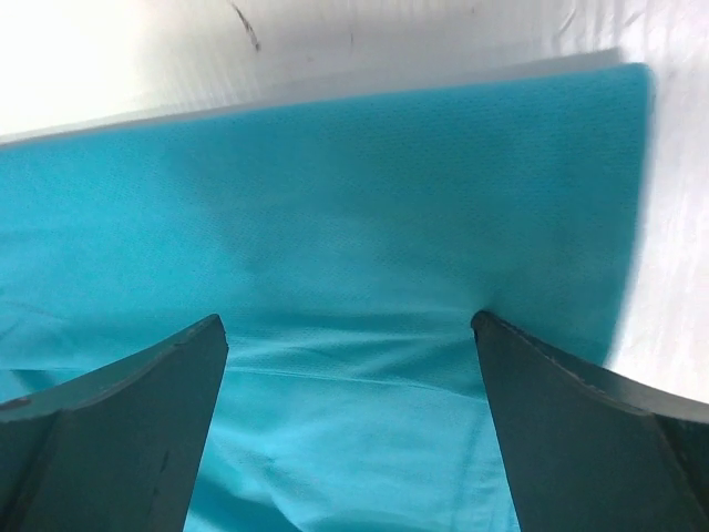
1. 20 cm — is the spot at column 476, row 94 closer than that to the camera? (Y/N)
Y
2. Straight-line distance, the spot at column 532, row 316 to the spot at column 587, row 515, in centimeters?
7.0 cm
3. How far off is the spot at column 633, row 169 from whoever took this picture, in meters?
0.113 m
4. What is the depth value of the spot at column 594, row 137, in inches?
4.4 in
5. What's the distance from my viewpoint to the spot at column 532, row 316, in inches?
5.6 in
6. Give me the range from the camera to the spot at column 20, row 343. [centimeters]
22.4 cm
